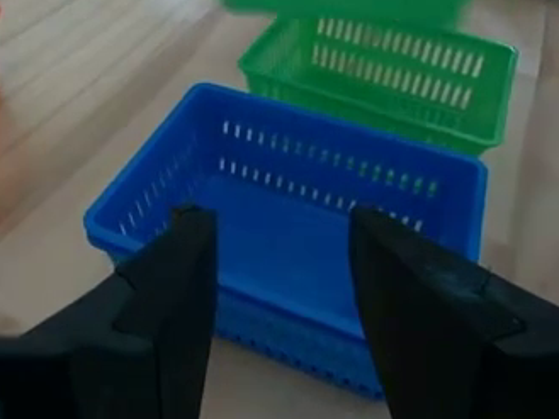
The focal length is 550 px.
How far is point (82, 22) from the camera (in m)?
0.484
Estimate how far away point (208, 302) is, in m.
0.091
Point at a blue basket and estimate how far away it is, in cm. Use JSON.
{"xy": [286, 195], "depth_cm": 32.3}
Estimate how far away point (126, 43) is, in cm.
46.2
